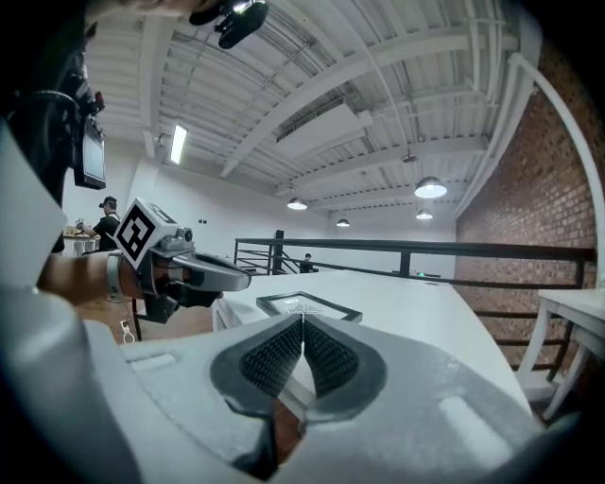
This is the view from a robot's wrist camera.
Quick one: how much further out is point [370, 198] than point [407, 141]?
7.8 ft.
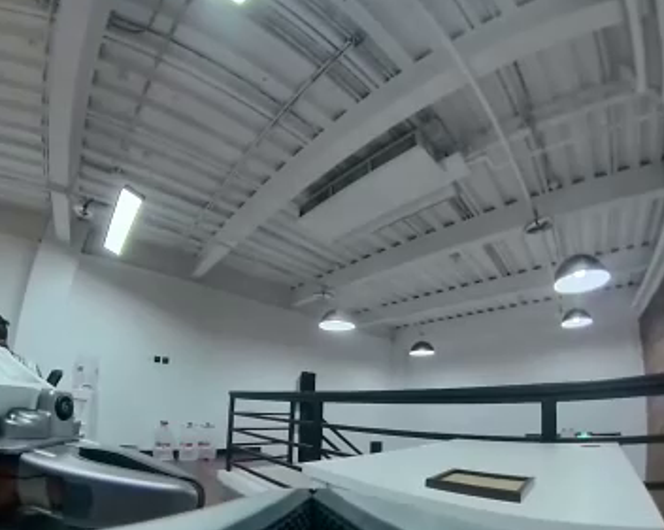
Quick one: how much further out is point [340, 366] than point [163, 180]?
8.3 ft.
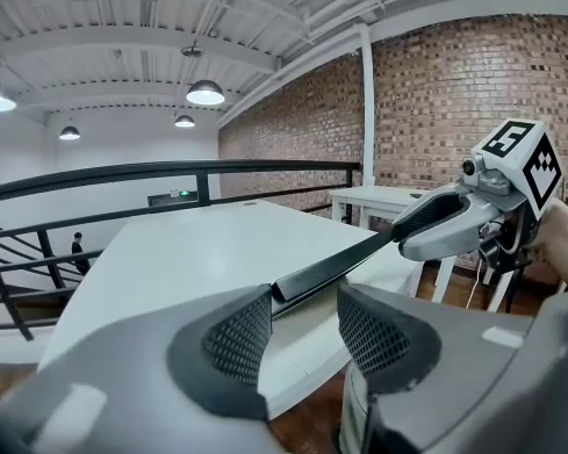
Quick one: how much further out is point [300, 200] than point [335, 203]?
5.3 ft.
